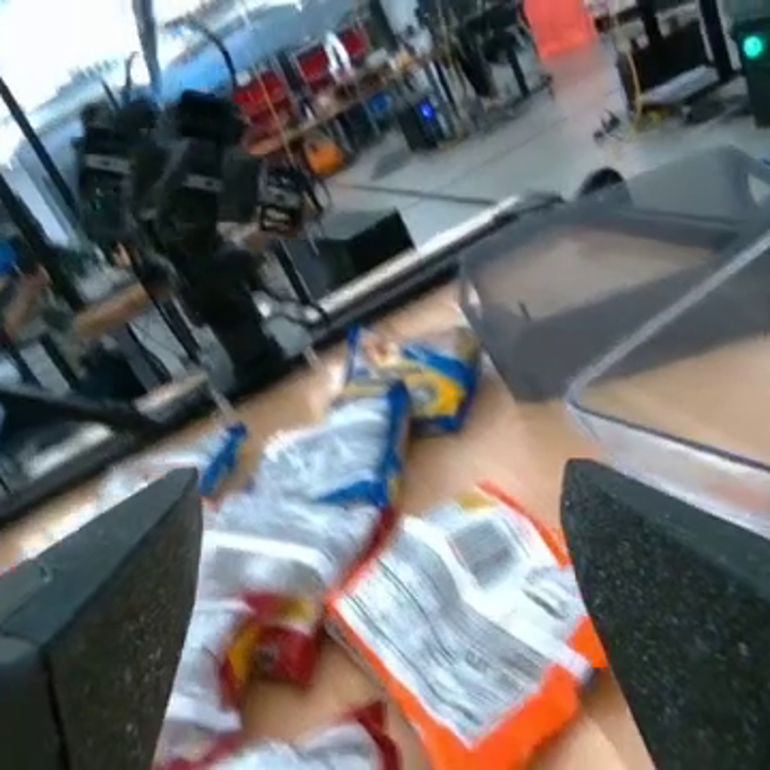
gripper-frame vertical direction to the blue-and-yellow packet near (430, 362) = down
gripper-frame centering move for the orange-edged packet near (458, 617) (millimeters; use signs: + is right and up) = (+51, -145)
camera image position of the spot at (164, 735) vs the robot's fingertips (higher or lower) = lower
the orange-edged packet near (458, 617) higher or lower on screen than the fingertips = lower
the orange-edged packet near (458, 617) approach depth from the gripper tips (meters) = 0.150
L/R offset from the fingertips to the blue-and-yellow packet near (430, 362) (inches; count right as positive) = +2.9
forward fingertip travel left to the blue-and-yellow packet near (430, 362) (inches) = 15.6
